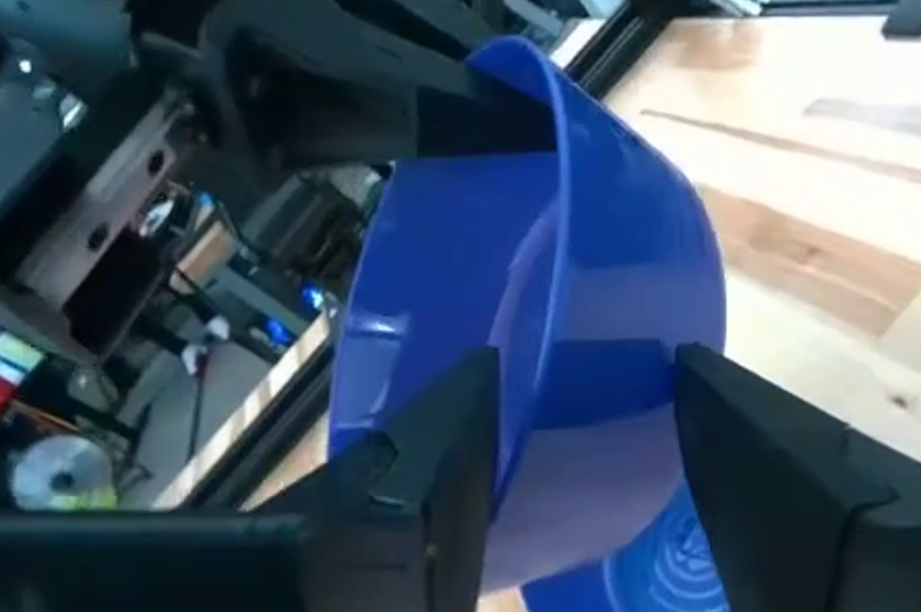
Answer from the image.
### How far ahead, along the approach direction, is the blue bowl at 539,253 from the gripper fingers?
3.2 inches

